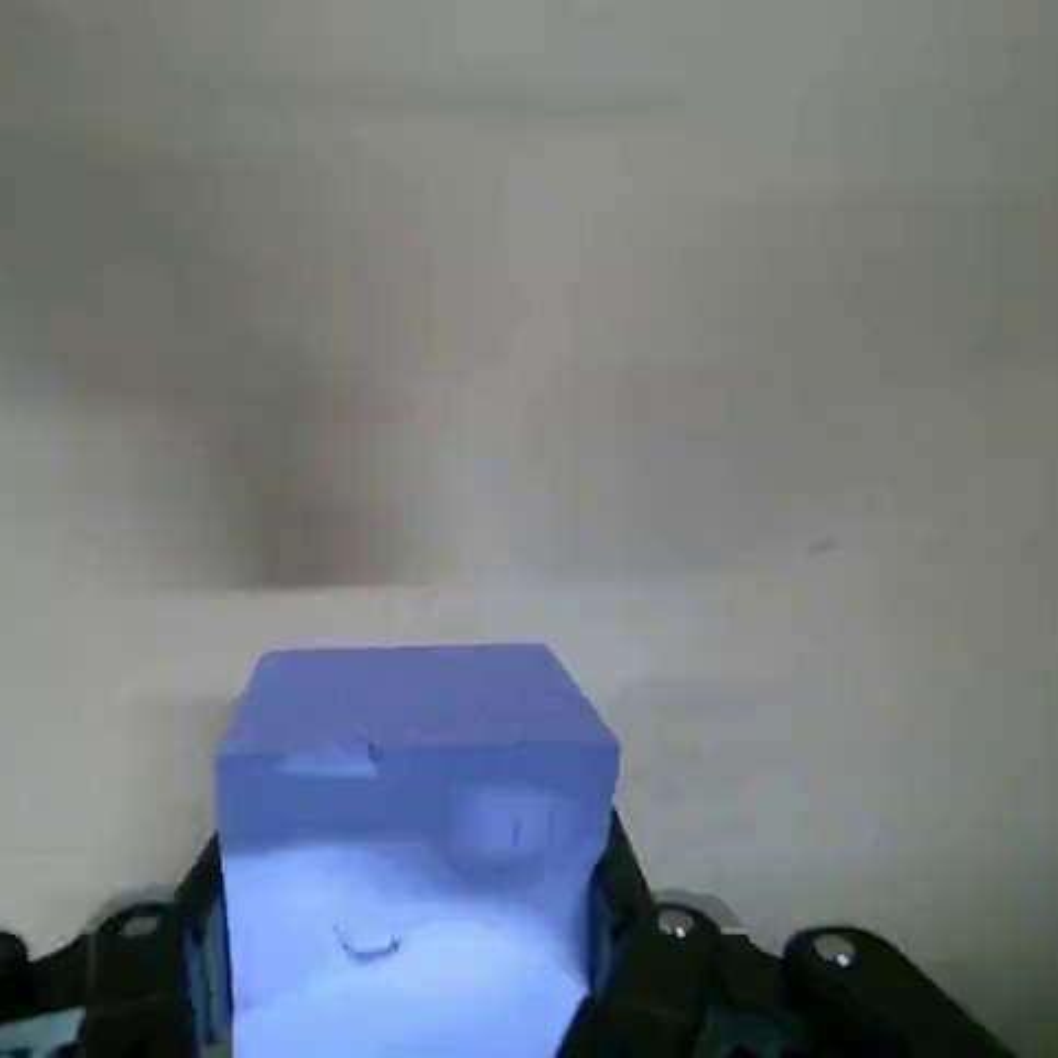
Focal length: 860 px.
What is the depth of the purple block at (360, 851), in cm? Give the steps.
Actual span ~ 5.5 cm
Opposite edges: (223, 851), (600, 851)
Span in pixels = 600 - 223 = 377 px
Distance = focal length * actual span / span in pixels = 860 * 5.5 / 377 = 12.5 cm
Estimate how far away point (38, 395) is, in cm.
24.6
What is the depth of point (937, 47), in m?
0.269
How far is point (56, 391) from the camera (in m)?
0.247
